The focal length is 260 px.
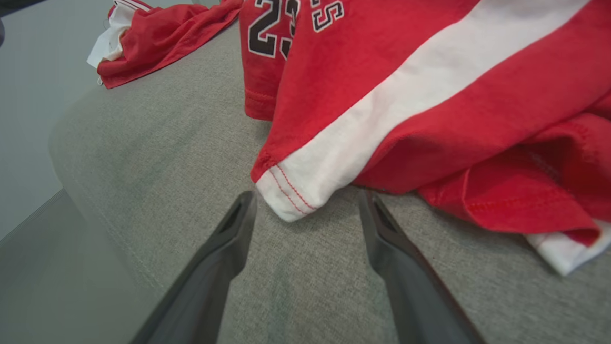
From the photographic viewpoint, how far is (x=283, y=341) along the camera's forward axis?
0.111m

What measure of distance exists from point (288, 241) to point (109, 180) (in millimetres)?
192

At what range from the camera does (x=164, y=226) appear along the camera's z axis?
6.67 inches

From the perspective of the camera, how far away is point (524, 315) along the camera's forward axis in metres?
0.089

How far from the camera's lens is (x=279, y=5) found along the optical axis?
0.139 m

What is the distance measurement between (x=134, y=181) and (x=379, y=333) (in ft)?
0.692

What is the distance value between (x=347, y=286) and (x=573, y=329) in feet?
0.254

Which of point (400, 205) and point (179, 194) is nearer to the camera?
point (400, 205)

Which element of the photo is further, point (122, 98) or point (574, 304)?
point (122, 98)

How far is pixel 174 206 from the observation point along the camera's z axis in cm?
17.7

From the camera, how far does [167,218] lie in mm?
173

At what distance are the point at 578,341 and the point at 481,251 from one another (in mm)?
39

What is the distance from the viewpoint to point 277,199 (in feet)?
0.423

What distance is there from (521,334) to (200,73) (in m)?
0.331

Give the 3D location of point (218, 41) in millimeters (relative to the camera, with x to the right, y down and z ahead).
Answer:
(-115, -172, 341)

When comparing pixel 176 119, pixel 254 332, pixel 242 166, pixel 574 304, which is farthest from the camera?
pixel 176 119

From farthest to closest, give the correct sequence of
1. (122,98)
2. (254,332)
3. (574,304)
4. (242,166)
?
(122,98), (242,166), (254,332), (574,304)

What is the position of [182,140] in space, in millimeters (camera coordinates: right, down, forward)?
(-106, -27, 221)

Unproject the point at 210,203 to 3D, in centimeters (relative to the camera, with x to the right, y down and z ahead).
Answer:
(-6.2, 2.0, 16.7)

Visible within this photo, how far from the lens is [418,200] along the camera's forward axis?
0.125m

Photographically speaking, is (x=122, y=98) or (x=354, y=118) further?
(x=122, y=98)

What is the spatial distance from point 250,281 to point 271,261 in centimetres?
1.5

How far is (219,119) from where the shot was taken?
22.2 cm
